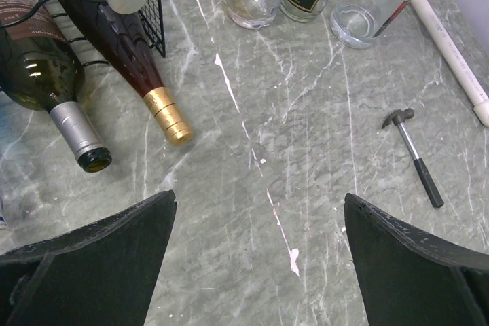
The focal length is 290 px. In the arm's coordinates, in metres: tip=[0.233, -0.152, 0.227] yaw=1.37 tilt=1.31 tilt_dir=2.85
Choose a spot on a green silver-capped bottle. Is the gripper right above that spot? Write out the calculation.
Green silver-capped bottle: pixel (51, 85)
Where the gripper would land: (208, 249)
Error right in the picture ≈ -0.172 m
Error up in the picture ≈ 0.137 m
Picture right, in the arm's axes = (cos(yaw), sin(yaw)) = (cos(1.37), sin(1.37)) = (0.199, 0.980)
Picture up, in the arm's axes = (-sin(yaw), cos(yaw)) = (-0.980, 0.199)
Move = error right × picture right + error up × picture up = -0.172 × (0.199, 0.980) + 0.137 × (-0.980, 0.199) = (-0.168, -0.141) m
Target = tip + move = (0.233, -0.152) + (-0.168, -0.141) = (0.065, -0.293) m
Length of the move = √((-0.168)² + (-0.141)²) = 0.219 m
Lined up (within 0.02 m)? 0.219 ≥ 0.02, so no
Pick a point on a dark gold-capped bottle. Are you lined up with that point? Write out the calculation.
Dark gold-capped bottle: pixel (136, 64)
Where the gripper would land: (208, 249)
Error right in the picture ≈ -0.104 m
Error up in the picture ≈ 0.187 m
Picture right, in the arm's axes = (cos(yaw), sin(yaw)) = (cos(1.37), sin(1.37)) = (0.199, 0.980)
Picture up, in the arm's axes = (-sin(yaw), cos(yaw)) = (-0.980, 0.199)
Move = error right × picture right + error up × picture up = -0.104 × (0.199, 0.980) + 0.187 × (-0.980, 0.199) = (-0.204, -0.065) m
Target = tip + move = (0.233, -0.152) + (-0.204, -0.065) = (0.029, -0.217) m
Length of the move = √((-0.204)² + (-0.065)²) = 0.214 m
Lined up (within 0.02 m)? 0.214 ≥ 0.02, so no
